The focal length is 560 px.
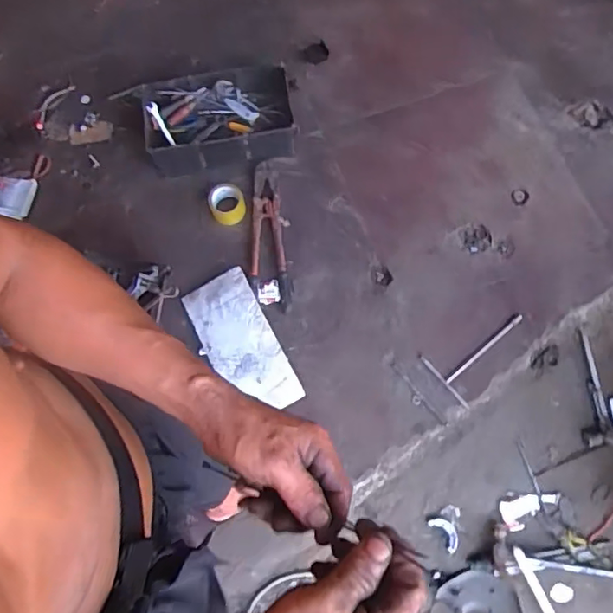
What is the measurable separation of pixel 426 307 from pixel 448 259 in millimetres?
152

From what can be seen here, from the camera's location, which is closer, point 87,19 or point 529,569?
point 529,569

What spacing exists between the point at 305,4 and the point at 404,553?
1898 mm

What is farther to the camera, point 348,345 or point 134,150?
point 134,150

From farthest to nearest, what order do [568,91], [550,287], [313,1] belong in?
[313,1] → [568,91] → [550,287]

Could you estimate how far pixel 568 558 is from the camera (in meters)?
1.300

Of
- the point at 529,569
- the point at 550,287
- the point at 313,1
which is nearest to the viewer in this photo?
the point at 529,569

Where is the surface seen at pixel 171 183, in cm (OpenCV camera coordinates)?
(-38.8, -35.3, 161.3)

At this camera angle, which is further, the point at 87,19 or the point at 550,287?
the point at 87,19

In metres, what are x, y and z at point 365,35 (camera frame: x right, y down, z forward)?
(0.190, -0.868, 1.796)

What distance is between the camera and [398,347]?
1.419 m

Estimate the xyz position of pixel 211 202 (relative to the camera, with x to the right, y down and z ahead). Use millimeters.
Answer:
(-262, -288, 1545)

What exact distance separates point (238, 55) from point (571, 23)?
1.033 metres

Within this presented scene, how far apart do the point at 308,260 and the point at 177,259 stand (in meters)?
0.350

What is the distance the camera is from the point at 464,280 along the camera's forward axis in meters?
1.478

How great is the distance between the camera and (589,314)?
1.426 meters

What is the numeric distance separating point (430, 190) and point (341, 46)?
1.905 feet

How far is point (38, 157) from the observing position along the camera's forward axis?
1.669 meters

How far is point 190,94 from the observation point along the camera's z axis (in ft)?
5.252

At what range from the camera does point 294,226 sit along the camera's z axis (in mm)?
1555

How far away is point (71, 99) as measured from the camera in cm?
177.0

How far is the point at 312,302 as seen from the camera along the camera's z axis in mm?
1467

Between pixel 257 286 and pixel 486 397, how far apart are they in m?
0.642
